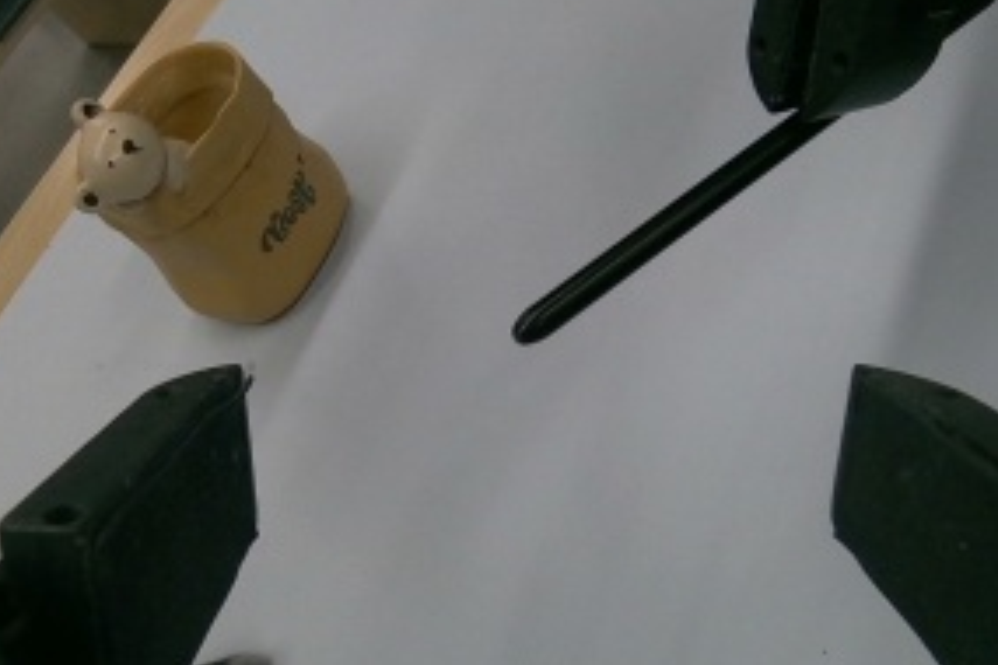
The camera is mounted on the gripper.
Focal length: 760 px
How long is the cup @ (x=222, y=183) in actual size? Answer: About 0.102m.
